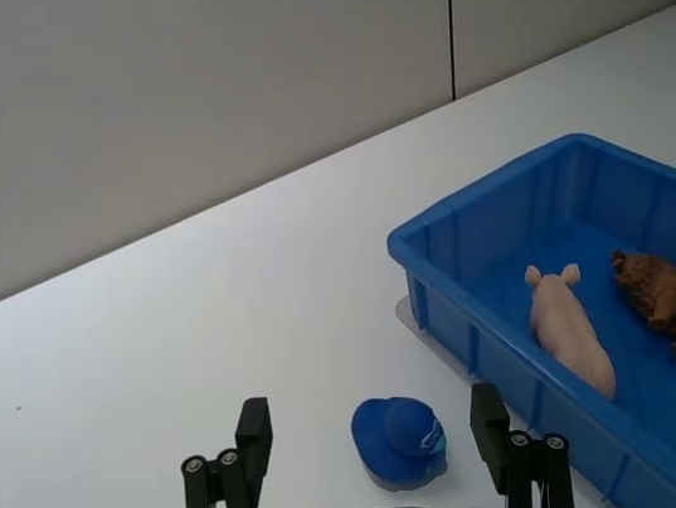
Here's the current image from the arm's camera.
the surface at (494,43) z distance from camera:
58 cm
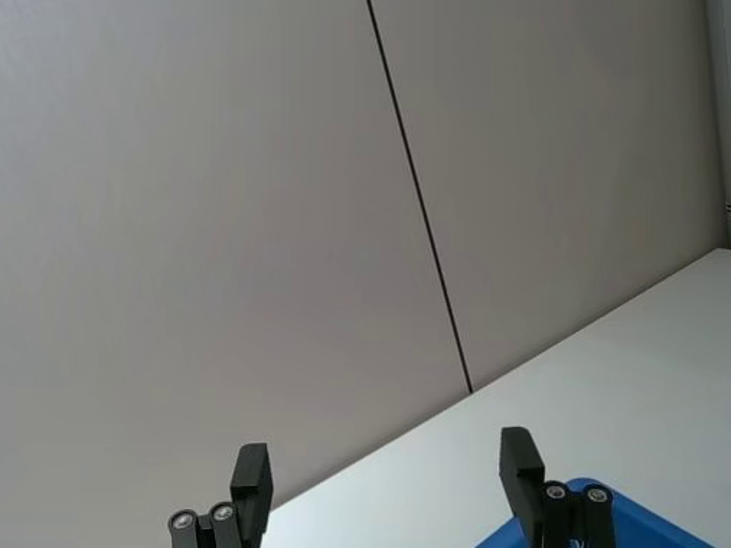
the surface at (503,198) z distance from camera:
60 cm
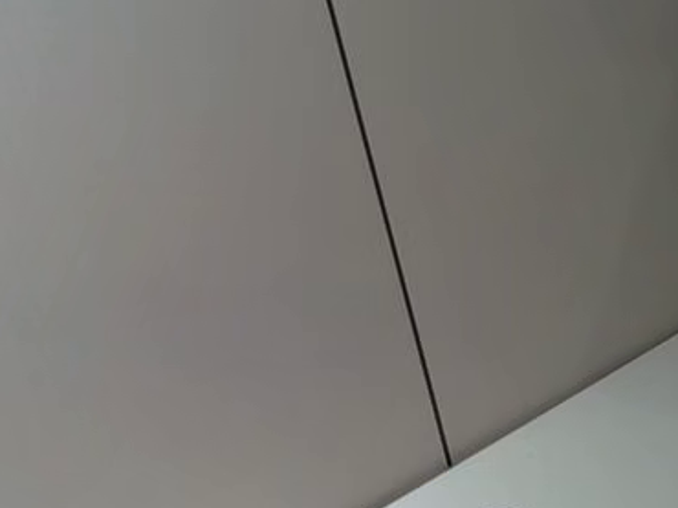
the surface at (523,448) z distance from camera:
60 cm
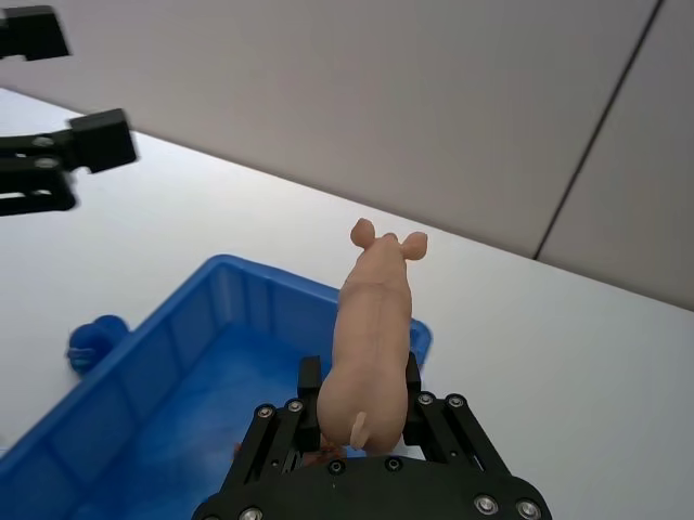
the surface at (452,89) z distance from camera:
43 cm
